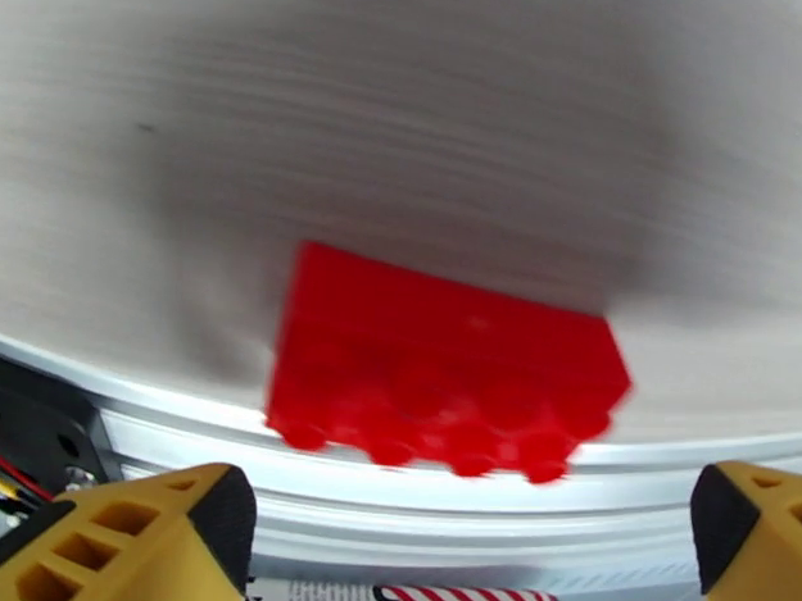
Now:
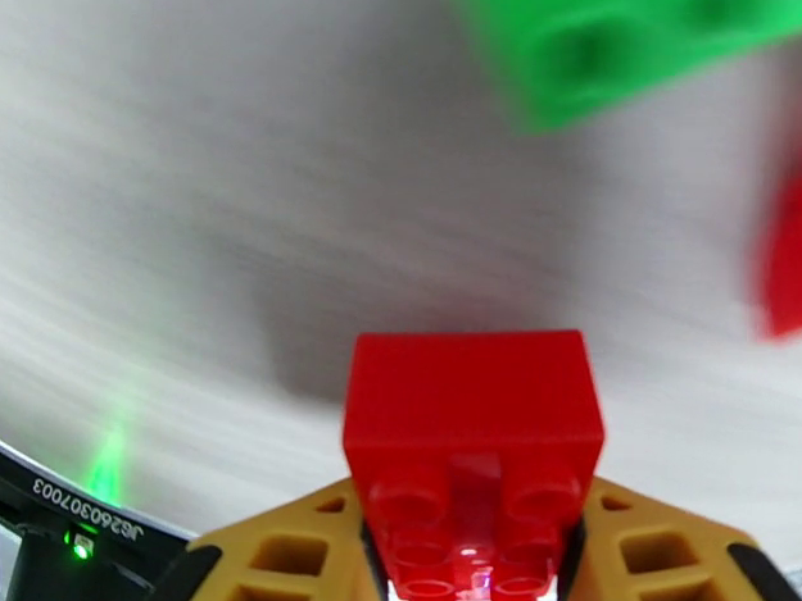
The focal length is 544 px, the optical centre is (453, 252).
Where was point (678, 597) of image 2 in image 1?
on the gripper
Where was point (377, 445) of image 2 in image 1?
moved
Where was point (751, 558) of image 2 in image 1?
on the gripper
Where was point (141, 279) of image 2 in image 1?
out of view
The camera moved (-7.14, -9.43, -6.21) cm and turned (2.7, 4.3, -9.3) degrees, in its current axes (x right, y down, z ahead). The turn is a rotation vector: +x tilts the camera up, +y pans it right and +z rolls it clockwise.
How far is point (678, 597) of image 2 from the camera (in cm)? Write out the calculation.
Match in image 1: it moves with the camera, so can't triangulate
Depth ≈ 5.6 cm
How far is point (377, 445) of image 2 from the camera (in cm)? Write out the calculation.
Match in image 1: it moved, so can't triangulate
Depth ≈ 6.2 cm
